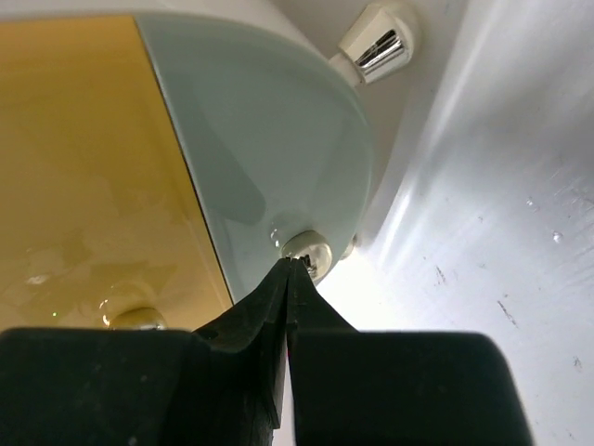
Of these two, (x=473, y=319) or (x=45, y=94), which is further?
(x=473, y=319)

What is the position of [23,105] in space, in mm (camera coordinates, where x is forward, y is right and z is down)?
(71, -56, -23)

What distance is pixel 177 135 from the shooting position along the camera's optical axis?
0.093 metres

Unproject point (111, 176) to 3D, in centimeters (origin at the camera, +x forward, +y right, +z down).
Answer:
(9.1, -4.9, -1.1)

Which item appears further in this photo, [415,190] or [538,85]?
[415,190]

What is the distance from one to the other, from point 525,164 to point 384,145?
0.241 feet

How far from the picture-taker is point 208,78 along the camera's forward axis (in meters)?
0.087

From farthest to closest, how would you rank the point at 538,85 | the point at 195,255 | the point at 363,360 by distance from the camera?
the point at 195,255
the point at 538,85
the point at 363,360

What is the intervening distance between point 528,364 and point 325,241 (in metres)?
0.099

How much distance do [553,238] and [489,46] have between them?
63 mm

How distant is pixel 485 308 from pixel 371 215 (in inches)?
3.30

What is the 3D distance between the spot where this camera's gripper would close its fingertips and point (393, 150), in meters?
0.076

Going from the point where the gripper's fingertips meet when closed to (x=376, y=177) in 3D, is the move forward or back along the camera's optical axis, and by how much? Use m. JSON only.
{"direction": "forward", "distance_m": 0.048}

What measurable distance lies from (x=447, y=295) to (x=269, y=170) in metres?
0.119

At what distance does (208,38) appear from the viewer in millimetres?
80

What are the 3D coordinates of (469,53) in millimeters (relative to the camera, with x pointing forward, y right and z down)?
(116, 53, -54)

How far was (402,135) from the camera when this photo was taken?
164 mm

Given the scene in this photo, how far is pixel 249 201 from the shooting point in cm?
12.2

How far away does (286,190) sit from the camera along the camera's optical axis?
12.9cm

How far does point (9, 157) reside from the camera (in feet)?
0.252

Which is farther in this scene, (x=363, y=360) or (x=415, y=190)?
(x=415, y=190)

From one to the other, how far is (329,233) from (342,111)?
62mm

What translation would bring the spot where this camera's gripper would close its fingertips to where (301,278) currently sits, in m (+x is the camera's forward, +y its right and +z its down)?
(-0.031, 0.005, 0.000)

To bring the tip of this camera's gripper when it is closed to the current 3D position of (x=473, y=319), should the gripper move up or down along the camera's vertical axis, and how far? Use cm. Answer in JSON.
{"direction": "down", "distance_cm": 2.8}

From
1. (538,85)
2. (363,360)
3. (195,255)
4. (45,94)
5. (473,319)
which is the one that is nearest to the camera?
(363,360)

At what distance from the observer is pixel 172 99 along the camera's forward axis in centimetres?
8.6

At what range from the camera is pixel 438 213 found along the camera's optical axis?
0.163m
